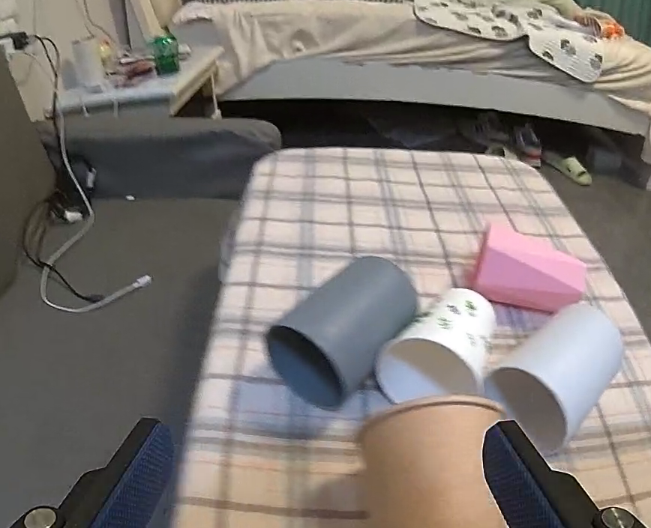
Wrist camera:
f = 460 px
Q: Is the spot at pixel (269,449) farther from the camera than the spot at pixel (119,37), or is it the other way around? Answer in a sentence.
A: The farther one is the spot at pixel (119,37).
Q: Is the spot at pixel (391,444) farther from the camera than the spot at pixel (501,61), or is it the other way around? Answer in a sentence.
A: The farther one is the spot at pixel (501,61).
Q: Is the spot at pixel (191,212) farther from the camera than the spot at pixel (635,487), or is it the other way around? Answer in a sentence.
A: The farther one is the spot at pixel (191,212).
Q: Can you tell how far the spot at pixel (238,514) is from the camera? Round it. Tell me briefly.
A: Somewhere near 10in.
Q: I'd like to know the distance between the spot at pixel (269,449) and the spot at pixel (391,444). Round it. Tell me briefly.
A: Roughly 4in.
